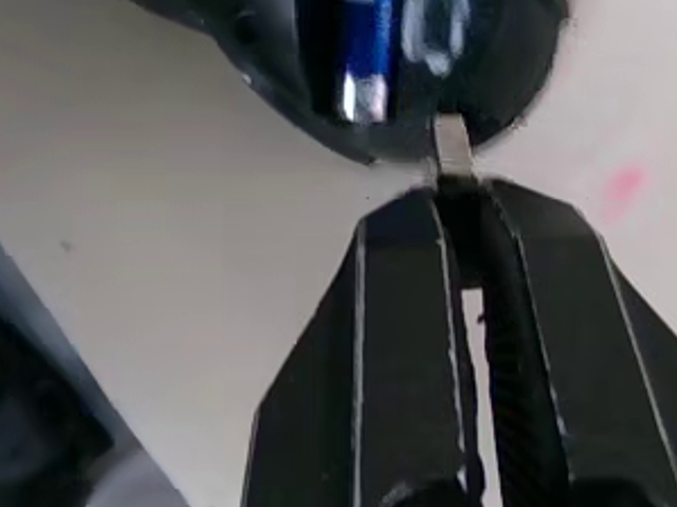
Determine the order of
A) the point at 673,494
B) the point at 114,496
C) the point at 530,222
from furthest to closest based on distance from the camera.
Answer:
the point at 114,496
the point at 530,222
the point at 673,494

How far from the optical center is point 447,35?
0.515 feet

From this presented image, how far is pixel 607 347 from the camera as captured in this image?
0.068m

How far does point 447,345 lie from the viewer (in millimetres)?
71

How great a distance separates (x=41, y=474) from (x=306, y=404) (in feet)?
1.228

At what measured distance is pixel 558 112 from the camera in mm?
178

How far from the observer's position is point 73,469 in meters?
0.419

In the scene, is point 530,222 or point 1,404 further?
point 1,404

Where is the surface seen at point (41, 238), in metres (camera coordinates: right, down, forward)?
(-0.073, -0.004, 0.225)

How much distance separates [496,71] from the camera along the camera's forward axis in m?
0.161

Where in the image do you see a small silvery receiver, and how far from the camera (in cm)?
[453,136], 11.7 cm

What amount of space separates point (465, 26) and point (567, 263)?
0.091 meters

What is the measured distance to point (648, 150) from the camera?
0.568 ft

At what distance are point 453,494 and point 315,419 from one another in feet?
0.038

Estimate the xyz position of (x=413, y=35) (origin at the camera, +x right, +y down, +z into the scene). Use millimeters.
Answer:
(13, -39, 158)

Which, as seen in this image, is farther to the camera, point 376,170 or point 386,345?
point 376,170

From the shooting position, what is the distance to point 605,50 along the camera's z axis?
171 millimetres
